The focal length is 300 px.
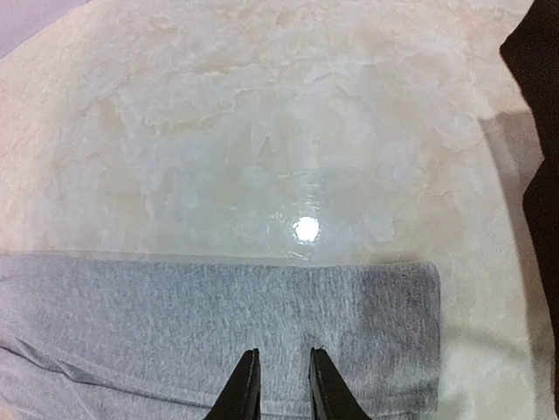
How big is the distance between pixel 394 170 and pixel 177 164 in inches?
5.65

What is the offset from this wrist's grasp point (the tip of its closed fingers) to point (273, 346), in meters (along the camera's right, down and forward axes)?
(-0.005, 0.028, 0.071)

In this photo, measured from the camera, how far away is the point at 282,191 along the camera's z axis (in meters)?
0.180

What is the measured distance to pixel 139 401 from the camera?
0.175m

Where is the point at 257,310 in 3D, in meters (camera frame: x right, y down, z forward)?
(-0.014, 0.060, 0.170)

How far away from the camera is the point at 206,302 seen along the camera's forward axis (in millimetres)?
177

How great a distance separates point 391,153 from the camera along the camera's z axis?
0.169m

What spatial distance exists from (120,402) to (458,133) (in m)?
0.313

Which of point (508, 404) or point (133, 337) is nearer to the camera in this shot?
point (508, 404)

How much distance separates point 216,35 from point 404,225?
20.6 centimetres

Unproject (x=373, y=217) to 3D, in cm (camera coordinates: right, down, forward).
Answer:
(5.3, 0.5, 16.5)

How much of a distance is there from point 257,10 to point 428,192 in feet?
0.649

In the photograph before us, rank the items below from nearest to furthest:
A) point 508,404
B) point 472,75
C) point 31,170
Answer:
point 508,404 → point 472,75 → point 31,170

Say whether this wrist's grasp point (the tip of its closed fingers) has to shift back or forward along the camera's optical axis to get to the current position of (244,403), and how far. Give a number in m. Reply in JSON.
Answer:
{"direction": "back", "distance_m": 0.029}

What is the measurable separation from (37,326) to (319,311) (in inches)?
10.74

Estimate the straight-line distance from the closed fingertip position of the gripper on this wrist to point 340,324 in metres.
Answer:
0.073

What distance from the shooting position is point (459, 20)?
0.570 ft

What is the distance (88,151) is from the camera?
22.5 centimetres

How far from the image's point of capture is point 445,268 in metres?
0.151

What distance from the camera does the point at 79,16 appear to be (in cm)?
29.1

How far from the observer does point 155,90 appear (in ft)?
0.716

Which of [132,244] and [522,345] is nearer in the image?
[522,345]

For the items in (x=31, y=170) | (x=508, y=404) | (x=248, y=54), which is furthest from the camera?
(x=31, y=170)

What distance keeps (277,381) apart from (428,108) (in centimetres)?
19.5

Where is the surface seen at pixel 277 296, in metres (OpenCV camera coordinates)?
(-0.002, 0.051, 0.169)

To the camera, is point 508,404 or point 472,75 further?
point 472,75

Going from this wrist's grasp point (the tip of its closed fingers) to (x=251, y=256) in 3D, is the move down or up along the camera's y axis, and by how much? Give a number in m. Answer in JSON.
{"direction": "up", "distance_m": 0.024}
